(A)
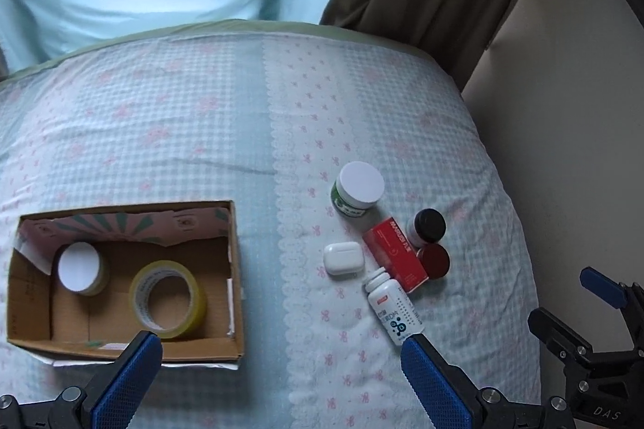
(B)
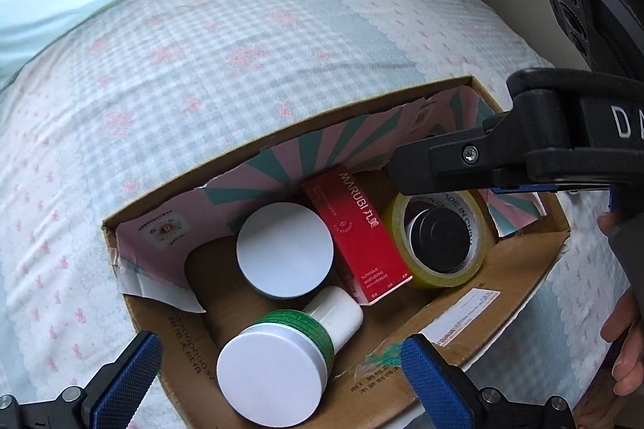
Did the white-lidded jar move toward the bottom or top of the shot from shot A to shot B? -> bottom
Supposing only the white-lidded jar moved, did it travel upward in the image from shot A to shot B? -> no
